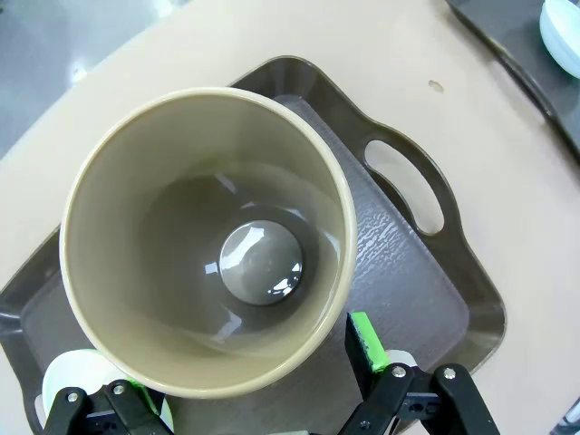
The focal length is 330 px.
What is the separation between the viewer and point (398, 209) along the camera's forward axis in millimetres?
244

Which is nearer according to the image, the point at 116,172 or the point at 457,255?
the point at 116,172

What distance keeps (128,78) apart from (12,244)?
215 mm

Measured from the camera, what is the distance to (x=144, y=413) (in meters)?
0.078

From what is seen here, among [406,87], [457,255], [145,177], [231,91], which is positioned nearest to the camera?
[231,91]

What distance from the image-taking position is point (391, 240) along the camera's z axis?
0.782 feet

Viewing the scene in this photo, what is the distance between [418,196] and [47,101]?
397 millimetres

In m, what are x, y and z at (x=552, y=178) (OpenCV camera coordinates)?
(0.263, -0.045, 0.242)

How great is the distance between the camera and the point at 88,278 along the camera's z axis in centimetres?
9.3

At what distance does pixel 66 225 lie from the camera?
8.6 cm

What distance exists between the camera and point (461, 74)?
0.262 metres

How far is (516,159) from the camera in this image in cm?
24.7

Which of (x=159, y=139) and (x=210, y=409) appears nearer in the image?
(x=159, y=139)

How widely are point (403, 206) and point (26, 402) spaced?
0.385 metres

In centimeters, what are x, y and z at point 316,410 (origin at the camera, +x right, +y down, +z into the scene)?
(2.5, 14.1, 22.2)

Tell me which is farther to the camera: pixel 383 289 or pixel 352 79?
pixel 352 79

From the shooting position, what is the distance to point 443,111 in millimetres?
257

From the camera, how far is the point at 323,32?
0.907ft

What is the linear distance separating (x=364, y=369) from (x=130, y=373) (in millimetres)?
77

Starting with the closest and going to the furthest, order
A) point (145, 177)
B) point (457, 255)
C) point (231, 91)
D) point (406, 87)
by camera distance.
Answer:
point (231, 91) < point (145, 177) < point (457, 255) < point (406, 87)

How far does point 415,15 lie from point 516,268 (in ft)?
0.876

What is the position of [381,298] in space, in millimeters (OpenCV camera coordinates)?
(73, 55, 232)

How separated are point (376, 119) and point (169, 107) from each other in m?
0.209
